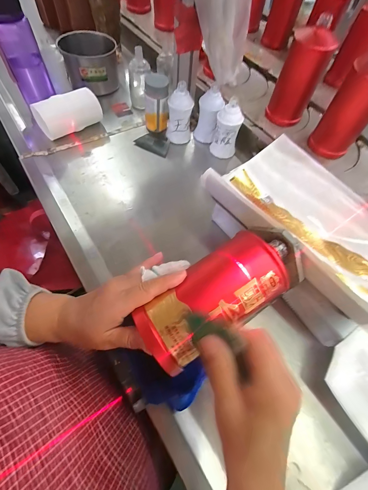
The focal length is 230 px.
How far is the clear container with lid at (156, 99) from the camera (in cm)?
53.0
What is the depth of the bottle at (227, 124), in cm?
50.7
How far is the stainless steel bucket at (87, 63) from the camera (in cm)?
61.9
